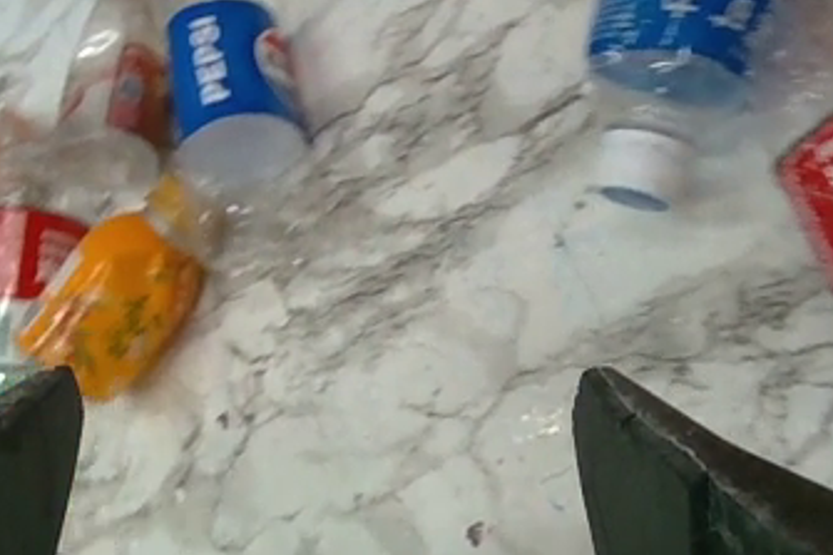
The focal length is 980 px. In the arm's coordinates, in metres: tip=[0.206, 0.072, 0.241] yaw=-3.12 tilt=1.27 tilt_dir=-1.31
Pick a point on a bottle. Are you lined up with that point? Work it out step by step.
Bottle: at (234, 80)
Going straight down, the gripper lands at: (768, 493)
Error right in the picture ≈ -0.201 m
Error up in the picture ≈ 0.199 m
Picture right, in the arm's axes = (cos(yaw), sin(yaw)) = (cos(-3.12), sin(-3.12)) = (-1.000, -0.022)
Picture up, in the arm's axes = (-sin(yaw), cos(yaw)) = (0.022, -1.000)
Move = error right · picture right + error up · picture up = -0.201 · (-1.000, -0.022) + 0.199 · (0.022, -1.000) = (0.205, -0.195) m
New position = tip + move = (0.206, 0.072) + (0.205, -0.195) = (0.411, -0.123) m
Distance to move = √(0.205² + (-0.195)²) = 0.283 m
Lined up (within 0.02 m)? 0.283 ≥ 0.02, so no
